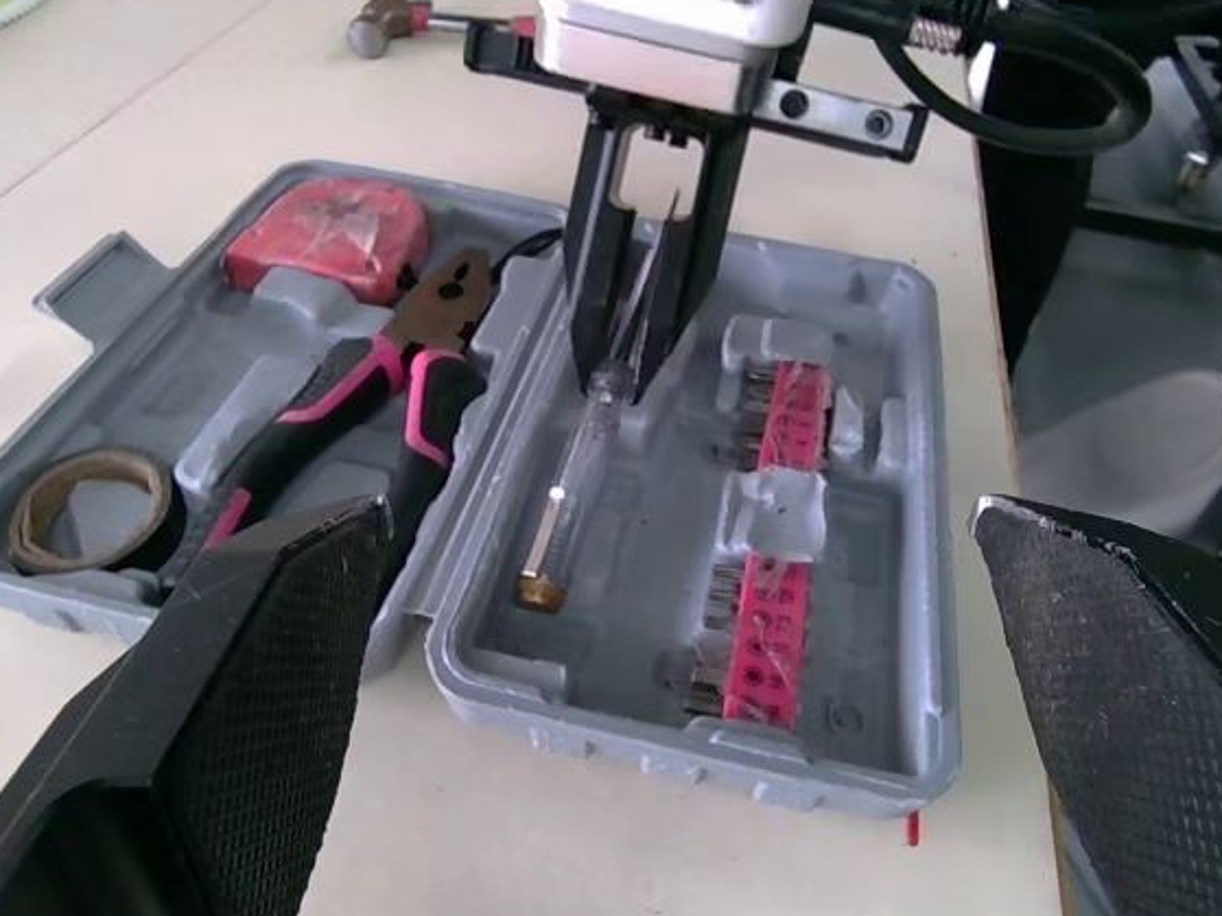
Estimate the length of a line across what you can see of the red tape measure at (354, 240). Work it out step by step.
True span: about 6.3 cm
Edges: (245, 227), (428, 249)
Span in the image = sqrt((428 - 245)^2 + (249 - 227)^2) = 184 px
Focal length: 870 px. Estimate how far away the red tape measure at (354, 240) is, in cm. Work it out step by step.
Depth = focal length * true span / span in the image = 870 * 6.3 / 184 = 29.8 cm
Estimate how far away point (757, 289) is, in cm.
30.9
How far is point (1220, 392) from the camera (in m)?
0.37
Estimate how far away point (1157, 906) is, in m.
0.07
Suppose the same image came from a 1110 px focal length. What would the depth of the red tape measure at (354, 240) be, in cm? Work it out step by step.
Depth = focal length * true span / span in the image = 1110 * 6.3 / 184 = 38.0 cm
